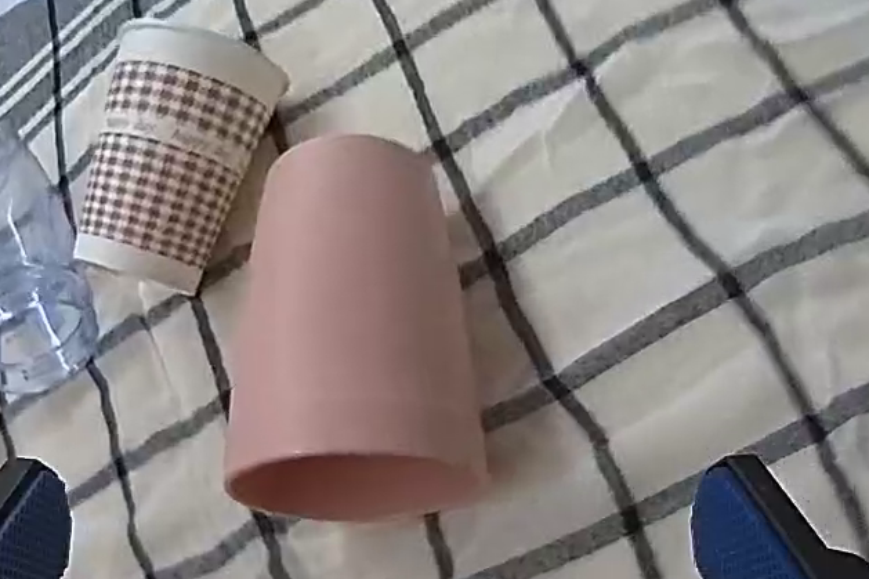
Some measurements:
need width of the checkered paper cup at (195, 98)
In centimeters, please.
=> 5.6
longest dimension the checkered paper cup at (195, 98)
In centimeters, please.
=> 9.4
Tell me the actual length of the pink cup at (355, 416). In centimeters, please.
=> 12.1
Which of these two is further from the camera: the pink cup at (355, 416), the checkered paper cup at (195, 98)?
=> checkered paper cup
